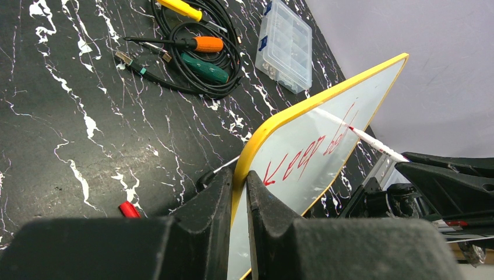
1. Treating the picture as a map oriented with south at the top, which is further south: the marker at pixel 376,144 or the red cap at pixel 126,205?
The marker
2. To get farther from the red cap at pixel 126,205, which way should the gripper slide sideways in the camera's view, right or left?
Right
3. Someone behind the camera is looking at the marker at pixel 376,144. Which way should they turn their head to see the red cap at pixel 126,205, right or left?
Left
